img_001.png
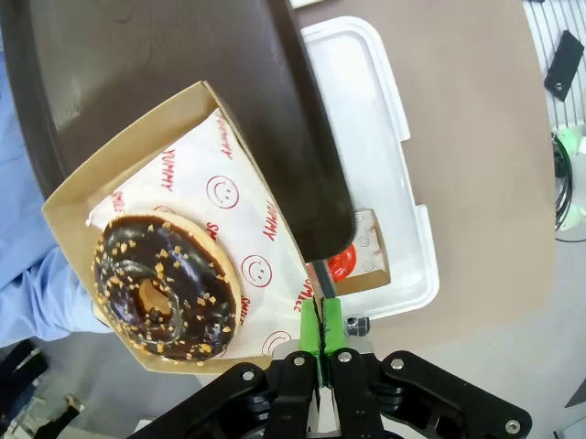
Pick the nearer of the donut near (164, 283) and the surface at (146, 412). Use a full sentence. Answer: Depth-wise, of the donut near (164, 283) and the surface at (146, 412), the nearer is the donut near (164, 283).
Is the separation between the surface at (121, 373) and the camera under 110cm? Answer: no
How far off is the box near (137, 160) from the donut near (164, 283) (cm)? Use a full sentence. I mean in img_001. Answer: The distance from the donut near (164, 283) to the box near (137, 160) is 6.6cm.
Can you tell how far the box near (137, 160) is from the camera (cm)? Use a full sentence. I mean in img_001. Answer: Measured from the camera, the box near (137, 160) is 16.0cm away.
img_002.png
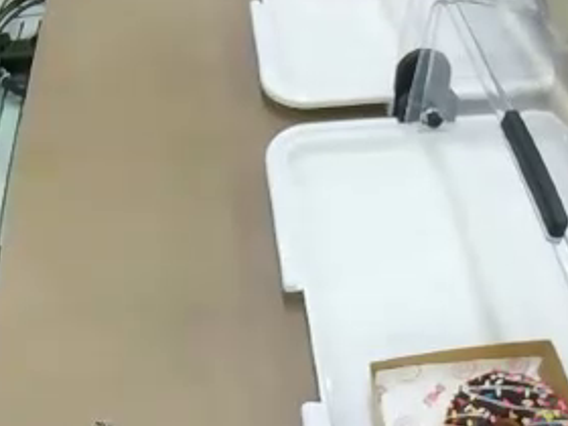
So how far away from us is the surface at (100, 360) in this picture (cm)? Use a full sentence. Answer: From the lens, the surface at (100, 360) is about 55.0cm away.
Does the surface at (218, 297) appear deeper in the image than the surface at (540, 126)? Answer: yes
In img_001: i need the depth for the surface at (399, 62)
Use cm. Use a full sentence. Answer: The surface at (399, 62) lies at roughly 39.5cm from the camera.
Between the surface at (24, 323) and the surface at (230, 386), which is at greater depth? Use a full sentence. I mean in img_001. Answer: Seen from the camera, of the surface at (24, 323) and the surface at (230, 386) the further one is the surface at (24, 323).
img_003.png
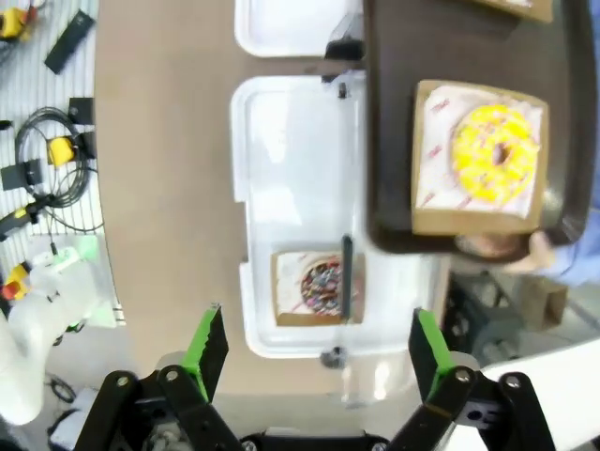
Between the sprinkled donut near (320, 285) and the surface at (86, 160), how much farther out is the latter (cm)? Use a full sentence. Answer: The front-to-back separation from the sprinkled donut near (320, 285) back to the surface at (86, 160) is 9.1cm.
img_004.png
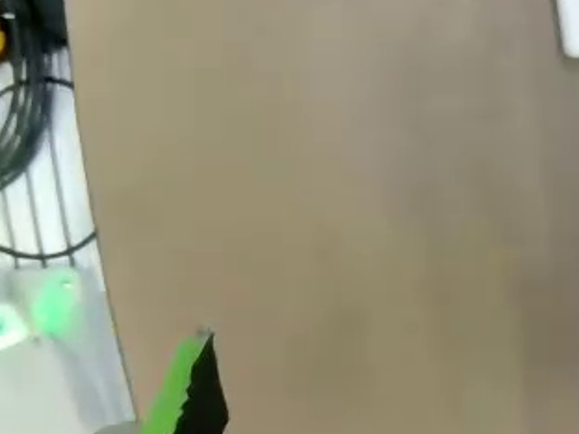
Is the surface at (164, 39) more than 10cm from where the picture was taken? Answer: yes
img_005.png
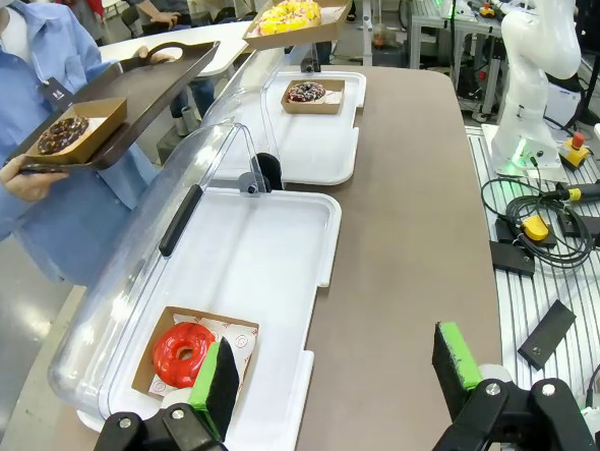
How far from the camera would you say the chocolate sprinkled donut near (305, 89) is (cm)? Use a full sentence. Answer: Seen from the camera, the chocolate sprinkled donut near (305, 89) lies at a depth of 85.8cm.
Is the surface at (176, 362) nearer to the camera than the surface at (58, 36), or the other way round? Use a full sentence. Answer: Between the surface at (58, 36) and the surface at (176, 362), the one closer to the camera is the surface at (176, 362).
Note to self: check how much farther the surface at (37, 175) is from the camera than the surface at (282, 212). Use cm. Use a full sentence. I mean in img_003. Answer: Taking the surface at (282, 212) as the reference, the surface at (37, 175) is farther away by 10.2cm.
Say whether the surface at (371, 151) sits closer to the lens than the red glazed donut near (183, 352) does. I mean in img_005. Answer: no
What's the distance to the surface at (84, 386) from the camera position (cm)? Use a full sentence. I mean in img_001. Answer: Seen from the camera, the surface at (84, 386) lies at a depth of 252.3cm.
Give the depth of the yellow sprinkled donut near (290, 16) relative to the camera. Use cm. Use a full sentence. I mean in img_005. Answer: The range from the camera to the yellow sprinkled donut near (290, 16) is 46.2cm.
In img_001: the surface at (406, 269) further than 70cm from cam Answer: no
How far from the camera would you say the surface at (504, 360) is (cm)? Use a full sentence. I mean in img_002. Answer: From the lens, the surface at (504, 360) is about 51.7cm away.
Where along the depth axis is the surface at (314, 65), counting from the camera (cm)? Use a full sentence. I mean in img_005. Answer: The distance between the lens and the surface at (314, 65) is 93.3cm.
